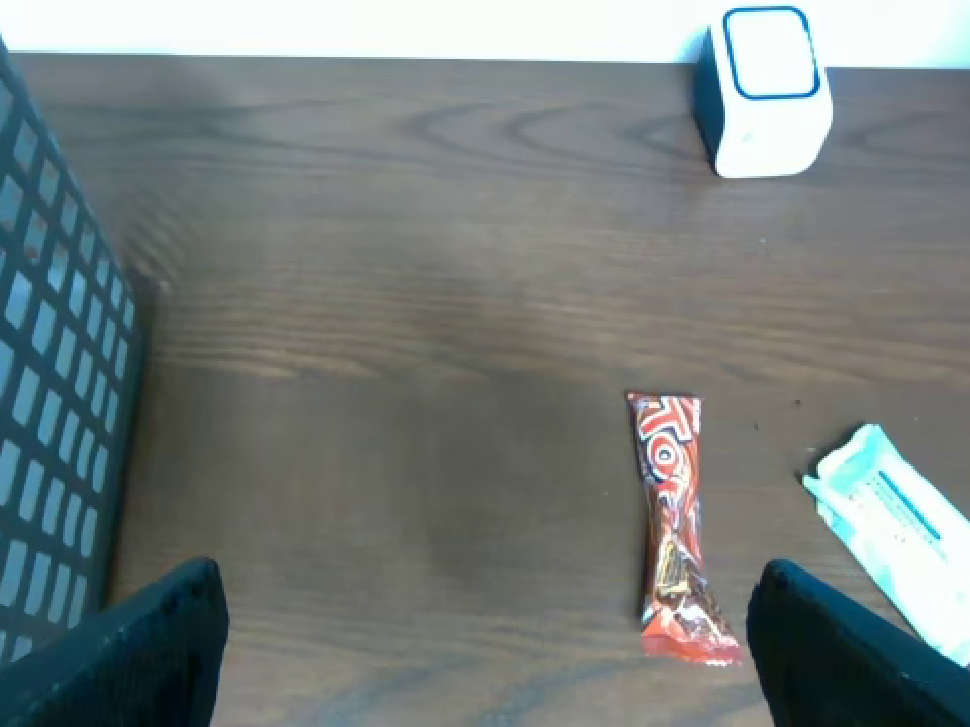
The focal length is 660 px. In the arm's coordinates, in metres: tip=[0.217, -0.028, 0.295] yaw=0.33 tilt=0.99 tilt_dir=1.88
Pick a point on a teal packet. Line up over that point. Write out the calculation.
Teal packet: pixel (956, 586)
Going straight down, the gripper lands at: (463, 708)
Offset right in the picture ≈ 0.280 m
Offset up in the picture ≈ 0.062 m
Picture right, in the arm's axes = (cos(yaw), sin(yaw)) = (cos(0.33), sin(0.33)) = (0.946, 0.324)
Picture up, in the arm's axes = (-sin(yaw), cos(yaw)) = (-0.324, 0.946)
Move = offset right × picture right + offset up × picture up = 0.280 × (0.946, 0.324) + 0.062 × (-0.324, 0.946) = (0.245, 0.149) m
Target = tip + move = (0.217, -0.028) + (0.245, 0.149) = (0.462, 0.121) m
Length of the move = √(0.245² + 0.149²) = 0.287 m
Already lined up (within 0.02 m)? 0.287 ≥ 0.02, so no
